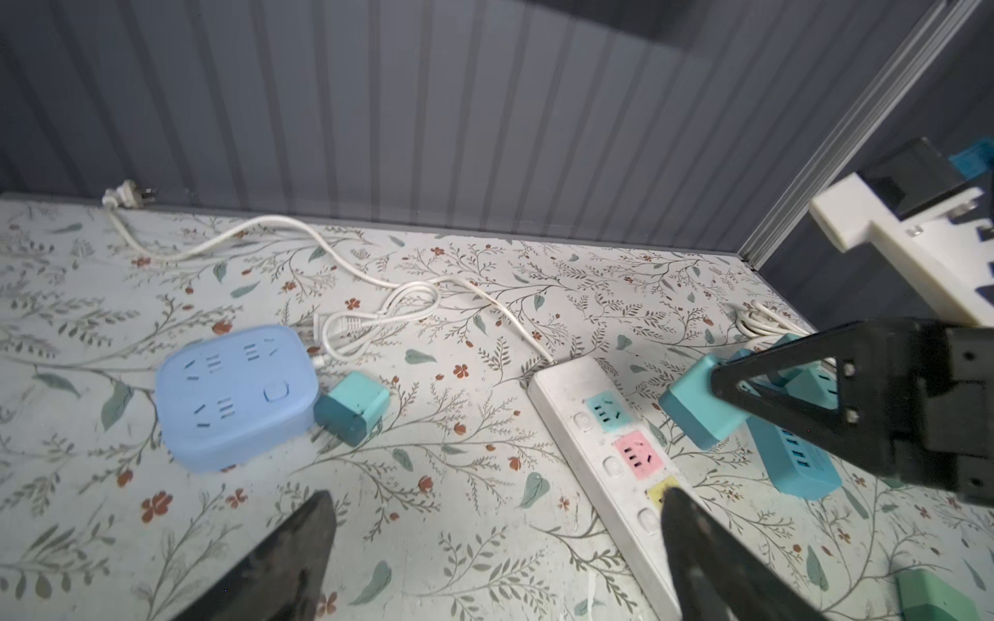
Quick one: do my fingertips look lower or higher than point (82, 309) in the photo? lower
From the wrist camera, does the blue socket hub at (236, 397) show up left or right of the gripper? left
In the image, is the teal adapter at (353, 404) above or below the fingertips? above
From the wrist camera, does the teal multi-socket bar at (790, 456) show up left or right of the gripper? right
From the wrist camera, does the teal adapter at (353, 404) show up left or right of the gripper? left
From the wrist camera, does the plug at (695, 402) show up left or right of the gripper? right
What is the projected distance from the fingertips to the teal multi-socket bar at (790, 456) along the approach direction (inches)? 7.1
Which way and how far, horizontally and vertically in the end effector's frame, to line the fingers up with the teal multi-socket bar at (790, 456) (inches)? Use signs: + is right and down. [11.4, 7.2]
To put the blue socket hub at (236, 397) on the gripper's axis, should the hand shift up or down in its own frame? down
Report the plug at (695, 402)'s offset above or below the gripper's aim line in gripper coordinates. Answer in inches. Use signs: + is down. 2.5
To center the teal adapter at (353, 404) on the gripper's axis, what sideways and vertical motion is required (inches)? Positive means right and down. [-4.4, 3.9]
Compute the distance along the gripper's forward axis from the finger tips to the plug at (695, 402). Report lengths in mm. 114
